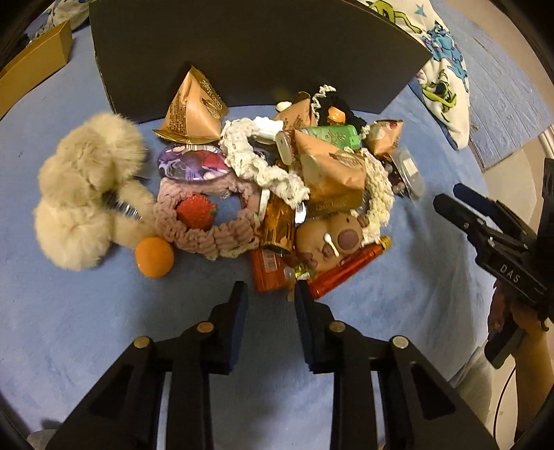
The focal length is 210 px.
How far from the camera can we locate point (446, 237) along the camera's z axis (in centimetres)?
19.8

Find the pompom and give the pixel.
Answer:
(83, 194)

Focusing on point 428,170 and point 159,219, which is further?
point 428,170

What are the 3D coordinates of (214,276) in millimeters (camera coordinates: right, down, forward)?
(-35, 27, 126)

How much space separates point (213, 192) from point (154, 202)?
0.037 meters

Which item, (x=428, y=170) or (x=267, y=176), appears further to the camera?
(x=428, y=170)

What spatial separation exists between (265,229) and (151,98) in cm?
13.3

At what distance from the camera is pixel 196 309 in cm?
11.8

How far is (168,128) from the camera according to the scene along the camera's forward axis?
4.96 inches

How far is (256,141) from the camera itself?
14.2 cm

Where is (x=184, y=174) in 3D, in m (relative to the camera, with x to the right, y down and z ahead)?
(-0.050, -0.033, 0.112)

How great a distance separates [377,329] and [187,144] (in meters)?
0.202

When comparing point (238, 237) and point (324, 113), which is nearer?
point (238, 237)

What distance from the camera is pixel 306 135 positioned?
11.0cm

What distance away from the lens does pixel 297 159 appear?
4.54 inches

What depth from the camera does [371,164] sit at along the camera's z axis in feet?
0.466

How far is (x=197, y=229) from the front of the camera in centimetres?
11.5

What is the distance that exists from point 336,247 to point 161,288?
0.108 meters
